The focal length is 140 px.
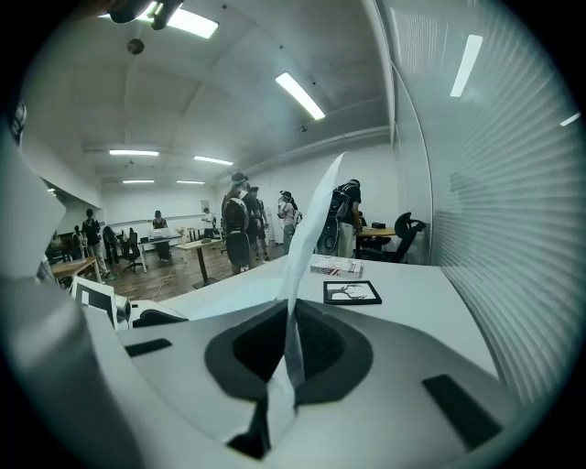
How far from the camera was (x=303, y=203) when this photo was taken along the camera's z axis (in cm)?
391.8

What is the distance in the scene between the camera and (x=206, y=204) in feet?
19.06

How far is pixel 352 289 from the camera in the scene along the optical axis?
492mm

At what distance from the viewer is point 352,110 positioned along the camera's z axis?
2.35 metres

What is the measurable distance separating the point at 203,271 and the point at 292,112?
390.4 cm

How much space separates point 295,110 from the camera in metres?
2.66

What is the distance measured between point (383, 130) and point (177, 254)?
687.6 centimetres

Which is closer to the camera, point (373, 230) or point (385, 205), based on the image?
point (373, 230)

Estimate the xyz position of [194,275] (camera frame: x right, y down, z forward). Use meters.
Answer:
(-1.987, 0.873, 2.410)

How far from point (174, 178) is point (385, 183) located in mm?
7487

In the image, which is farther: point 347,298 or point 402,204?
point 402,204

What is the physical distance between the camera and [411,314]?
0.985 ft

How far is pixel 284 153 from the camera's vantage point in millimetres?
3523

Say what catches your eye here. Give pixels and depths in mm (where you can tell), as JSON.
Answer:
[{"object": "sheet", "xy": [307, 239]}, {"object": "book", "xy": [336, 267], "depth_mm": 666}]

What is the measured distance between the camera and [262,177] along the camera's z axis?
15.950 feet

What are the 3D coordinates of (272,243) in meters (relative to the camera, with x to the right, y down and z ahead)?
(-0.697, 0.379, 4.797)

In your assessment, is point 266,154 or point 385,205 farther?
point 266,154

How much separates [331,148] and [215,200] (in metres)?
5.57
